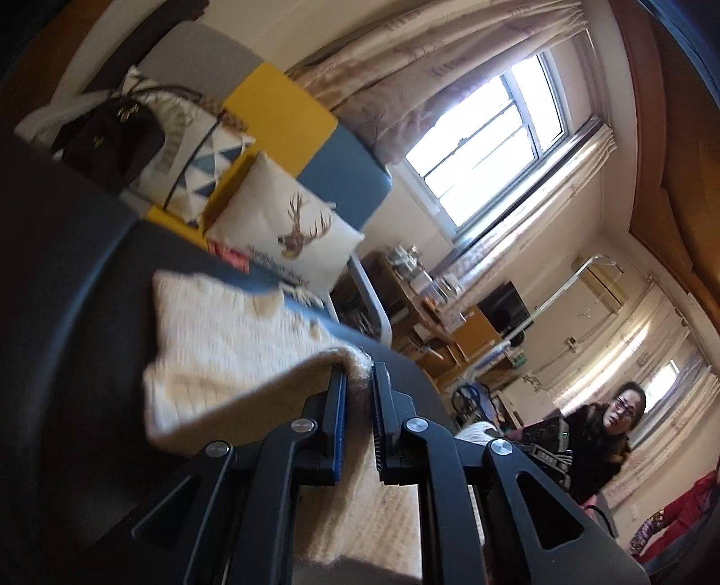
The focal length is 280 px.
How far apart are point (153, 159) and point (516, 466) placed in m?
0.86

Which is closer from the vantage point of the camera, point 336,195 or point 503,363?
point 336,195

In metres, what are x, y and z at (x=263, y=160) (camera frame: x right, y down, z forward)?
(-0.285, -0.432, 0.748)

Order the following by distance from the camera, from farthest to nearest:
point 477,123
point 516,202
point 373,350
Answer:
point 516,202, point 477,123, point 373,350

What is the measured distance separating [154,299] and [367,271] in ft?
4.65

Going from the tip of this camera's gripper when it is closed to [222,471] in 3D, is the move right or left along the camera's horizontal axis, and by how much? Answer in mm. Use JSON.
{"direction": "left", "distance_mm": 34}

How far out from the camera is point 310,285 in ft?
3.27

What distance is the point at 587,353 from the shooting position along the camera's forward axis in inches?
81.53

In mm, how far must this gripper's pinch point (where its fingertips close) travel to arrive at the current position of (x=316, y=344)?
346

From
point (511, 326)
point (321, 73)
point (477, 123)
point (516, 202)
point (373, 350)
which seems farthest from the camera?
point (511, 326)

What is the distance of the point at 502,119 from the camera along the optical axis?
4.033ft

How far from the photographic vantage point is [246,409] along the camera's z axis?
0.12 metres

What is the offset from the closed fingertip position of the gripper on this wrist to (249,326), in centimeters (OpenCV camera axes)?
(-13.5, -0.1, 20.9)

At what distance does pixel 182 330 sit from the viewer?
245 mm

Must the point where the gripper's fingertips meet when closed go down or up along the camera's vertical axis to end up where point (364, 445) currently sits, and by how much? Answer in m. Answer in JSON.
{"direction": "down", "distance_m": 0.021}

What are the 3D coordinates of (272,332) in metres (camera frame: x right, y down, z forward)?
(-0.114, 0.044, 0.369)

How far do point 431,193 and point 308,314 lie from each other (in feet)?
4.07

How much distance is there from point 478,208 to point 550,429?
1.70 metres

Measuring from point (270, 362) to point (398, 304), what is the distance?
1.32m

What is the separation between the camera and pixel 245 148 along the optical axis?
0.68 m

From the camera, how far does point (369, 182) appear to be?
1.05m

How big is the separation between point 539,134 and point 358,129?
4.584 ft

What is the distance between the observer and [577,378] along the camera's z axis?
2051 mm

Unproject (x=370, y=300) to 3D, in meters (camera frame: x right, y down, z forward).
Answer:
(0.053, 0.001, 0.971)

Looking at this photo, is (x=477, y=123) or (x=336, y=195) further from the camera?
(x=477, y=123)

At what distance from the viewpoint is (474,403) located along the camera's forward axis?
4.992 ft

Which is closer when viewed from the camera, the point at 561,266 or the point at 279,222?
the point at 279,222
